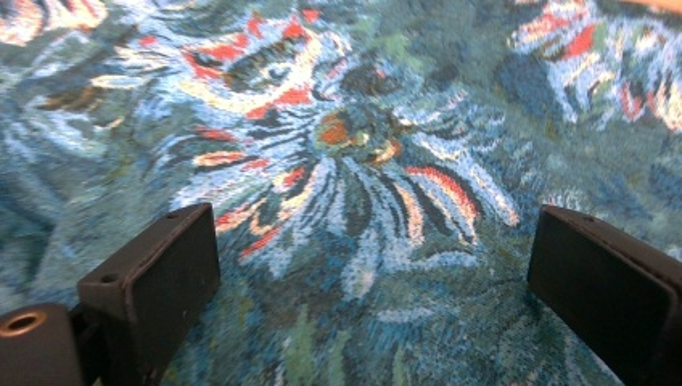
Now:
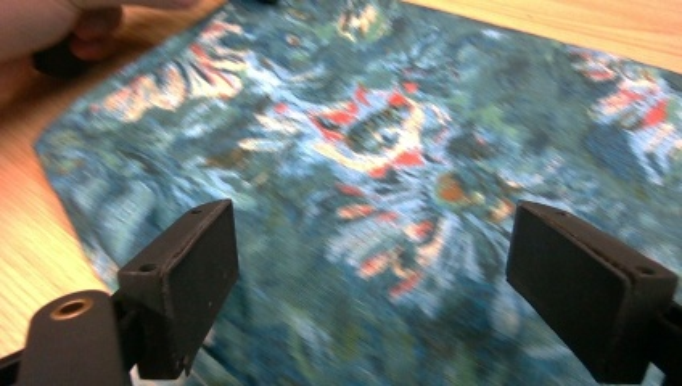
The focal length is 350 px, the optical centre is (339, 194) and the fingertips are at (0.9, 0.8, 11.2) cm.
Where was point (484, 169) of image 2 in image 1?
[378, 106]
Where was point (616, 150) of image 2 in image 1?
[532, 83]
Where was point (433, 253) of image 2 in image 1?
[296, 204]
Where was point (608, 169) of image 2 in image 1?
[520, 105]
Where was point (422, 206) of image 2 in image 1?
[297, 150]
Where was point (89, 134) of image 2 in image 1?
out of view
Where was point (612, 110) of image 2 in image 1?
[532, 37]
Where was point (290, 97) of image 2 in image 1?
[161, 29]
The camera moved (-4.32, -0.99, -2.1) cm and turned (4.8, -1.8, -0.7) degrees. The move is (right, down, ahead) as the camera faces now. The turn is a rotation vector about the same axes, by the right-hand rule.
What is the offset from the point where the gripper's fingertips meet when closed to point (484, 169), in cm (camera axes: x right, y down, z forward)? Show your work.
In image 1: (378, 106)
Lens distortion: small
Corrected for the turn = (378, 106) rotated by (-4.8, 1.8, 0.7) degrees = (389, 137)
Shift in x = 389 − 484 = -95 px
Pixels from centre = 389 − 339 = 50 px
Depth = (focal length × move right − pixels from centre × move ahead) ÷ shift = (350 × (-4.32) − 50 × (-2.1)) ÷ (-95) = (-1512 − (-105)) ÷ (-95) = -1407 ÷ (-95) = 14.8 cm
Right of the camera = (x − centre x) × depth ÷ focal length = (484 − 339) × 14.8 ÷ 350 = 6.1 cm
Down from the camera = (y − centre y) × depth ÷ focal length = (169 − 194) × 14.8 ÷ 350 = -1.1 cm
From the fingertips = (right, down, depth) − fingertips = (6.1, -1.1, 14.8) − (0.9, 0.8, 11.2) = (5.2, -1.9, 3.6) cm
If I closed now, would that point be between the fingertips? no
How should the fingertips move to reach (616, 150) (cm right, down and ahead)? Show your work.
In image 1: (532, 83)
Lens distortion: small
Corrected for the turn = (532, 83) rotated by (-4.8, 1.8, 0.7) degrees = (543, 115)
Shift in x = 543 − 616 = -73 px
Pixels from centre = 543 − 339 = 204 px
Depth = (focal length × move right − pixels from centre × move ahead) ÷ shift = (350 × (-4.32) − 204 × (-2.1)) ÷ (-73) = (-1512 − (-428.4)) ÷ (-73) = -1083.6 ÷ (-73) = 14.8 cm
Right of the camera ≈ 11.9 cm
Down from the camera ≈ -1.9 cm
From the fingertips = (right, down, depth) − fingertips = (11.9, -1.9, 14.8) − (0.9, 0.8, 11.2) = (11.0, -2.7, 3.6) cm
If I closed now, would that point be between the fingertips? no
